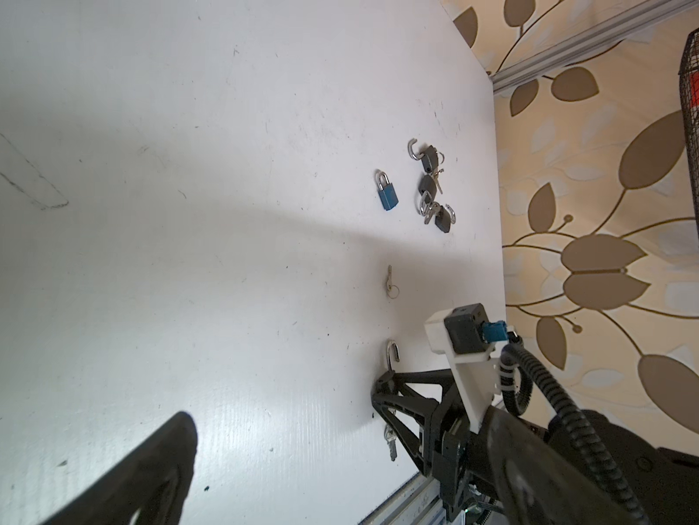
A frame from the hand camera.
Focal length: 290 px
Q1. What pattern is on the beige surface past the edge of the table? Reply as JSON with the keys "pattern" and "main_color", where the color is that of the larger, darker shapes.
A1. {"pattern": "leaves on stems", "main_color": "brown"}

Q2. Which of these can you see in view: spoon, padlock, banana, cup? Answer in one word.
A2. Padlock

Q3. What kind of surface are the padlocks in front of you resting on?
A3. A scuffed white tabletop

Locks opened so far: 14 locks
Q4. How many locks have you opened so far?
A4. I have opened 14 locks so far.

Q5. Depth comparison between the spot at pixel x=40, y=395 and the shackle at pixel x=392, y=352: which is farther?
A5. shackle at pixel x=392, y=352

